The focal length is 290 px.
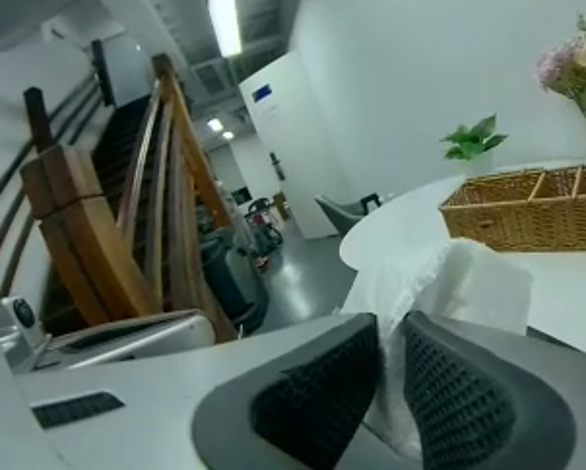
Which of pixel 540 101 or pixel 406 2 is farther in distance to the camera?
pixel 406 2

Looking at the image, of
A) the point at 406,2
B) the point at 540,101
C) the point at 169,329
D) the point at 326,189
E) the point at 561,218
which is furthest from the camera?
the point at 326,189

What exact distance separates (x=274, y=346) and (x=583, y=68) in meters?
0.650

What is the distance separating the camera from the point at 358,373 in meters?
0.102

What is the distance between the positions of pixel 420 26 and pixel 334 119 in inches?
68.16

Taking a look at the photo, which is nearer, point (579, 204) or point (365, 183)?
point (579, 204)

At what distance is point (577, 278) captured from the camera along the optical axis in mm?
273

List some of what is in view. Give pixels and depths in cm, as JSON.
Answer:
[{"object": "white tissue", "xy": [447, 286], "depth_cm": 10.8}]

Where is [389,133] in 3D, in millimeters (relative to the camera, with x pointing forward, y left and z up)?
(1592, -549, 597)

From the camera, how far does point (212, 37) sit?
9.950ft

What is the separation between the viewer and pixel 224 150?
4.510m

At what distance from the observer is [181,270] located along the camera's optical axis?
1.546 metres

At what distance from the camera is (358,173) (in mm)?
2638

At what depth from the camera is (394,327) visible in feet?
0.353

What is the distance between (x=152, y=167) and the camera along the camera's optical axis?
181.2cm

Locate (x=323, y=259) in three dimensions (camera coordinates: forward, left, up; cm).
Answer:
(319.2, -31.2, -26.3)

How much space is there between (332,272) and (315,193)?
1.093 m

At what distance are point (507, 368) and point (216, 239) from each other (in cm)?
249.9
